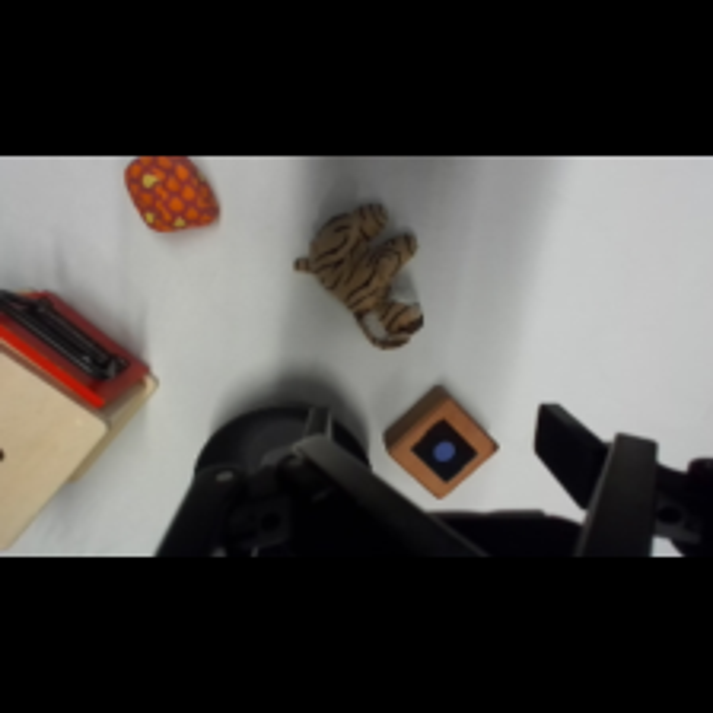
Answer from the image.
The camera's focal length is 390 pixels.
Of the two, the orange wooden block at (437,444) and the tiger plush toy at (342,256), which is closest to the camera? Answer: The tiger plush toy
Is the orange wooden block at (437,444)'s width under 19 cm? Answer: Yes
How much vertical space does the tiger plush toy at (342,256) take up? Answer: Approx. 7.5 cm
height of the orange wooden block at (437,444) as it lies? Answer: Approx. 3.7 cm
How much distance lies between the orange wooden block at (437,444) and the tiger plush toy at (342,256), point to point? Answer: Approx. 21.9 cm
